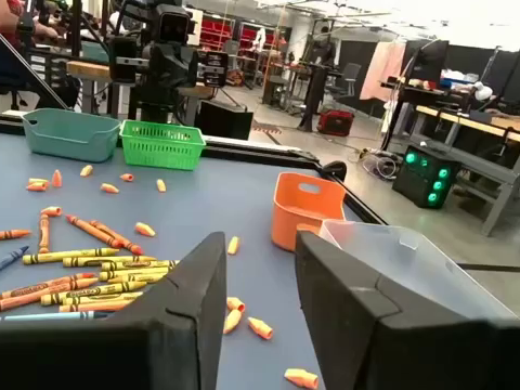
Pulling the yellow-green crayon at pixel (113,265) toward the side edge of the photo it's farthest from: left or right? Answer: Right.
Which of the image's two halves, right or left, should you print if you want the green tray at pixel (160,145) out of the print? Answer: Right.
